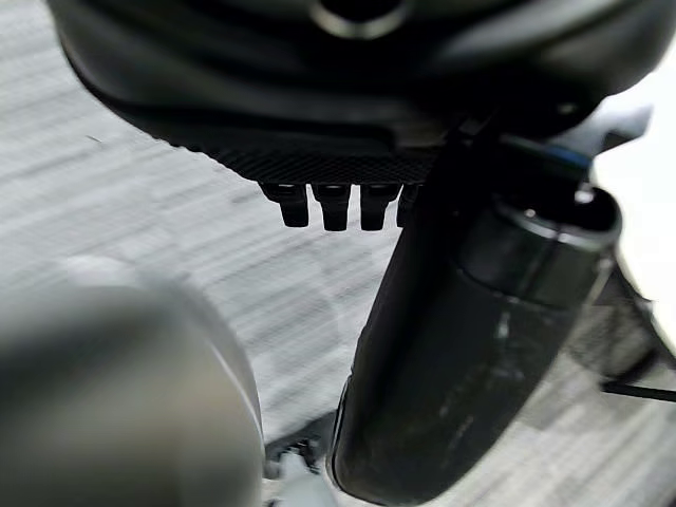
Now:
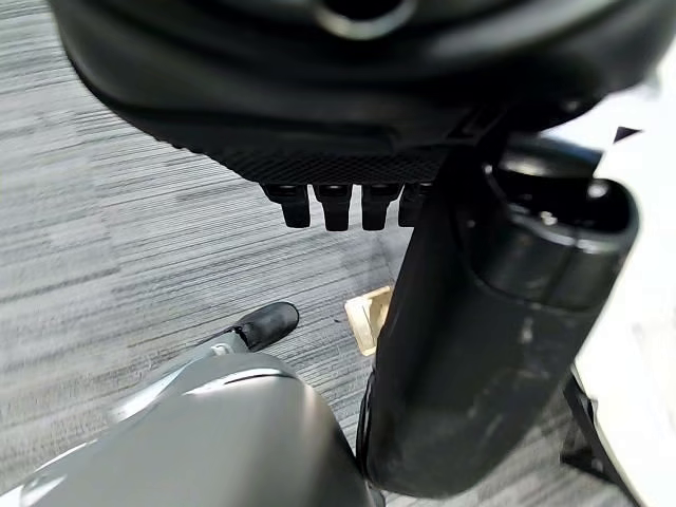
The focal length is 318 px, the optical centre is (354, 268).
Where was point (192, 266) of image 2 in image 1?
[255, 262]
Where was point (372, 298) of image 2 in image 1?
hidden
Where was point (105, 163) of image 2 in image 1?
[160, 177]
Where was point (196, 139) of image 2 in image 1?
on the gripper
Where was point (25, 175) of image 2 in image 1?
[88, 195]
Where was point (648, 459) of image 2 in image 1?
out of view
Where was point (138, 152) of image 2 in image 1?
[189, 164]
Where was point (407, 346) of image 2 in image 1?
on the gripper
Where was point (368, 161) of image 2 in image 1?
on the gripper
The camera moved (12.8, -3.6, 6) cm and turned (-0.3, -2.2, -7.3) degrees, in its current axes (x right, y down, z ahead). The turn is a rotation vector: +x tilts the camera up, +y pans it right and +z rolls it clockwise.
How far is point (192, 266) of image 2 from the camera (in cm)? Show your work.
Same point in image 1: (255, 262)
Lens distortion: small
With the camera's turn undone = (255, 262) rotated by (0.3, 2.2, 7.3) degrees = (270, 249)
Parallax in x = 270 - 192 = 78 px
Pixels from centre = 270 - 354 = -84 px
Depth = (focal length × move right - pixels from centre × move ahead) / parallax = (318 × 12.8 - (-84) × 6) / 78 = (4070.4 - (-504)) / 78 = 4574.4 / 78 = 58.6 cm
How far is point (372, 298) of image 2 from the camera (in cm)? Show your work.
Same point in image 1: hidden, so can't triangulate
Estimated depth ≈ 65.1 cm
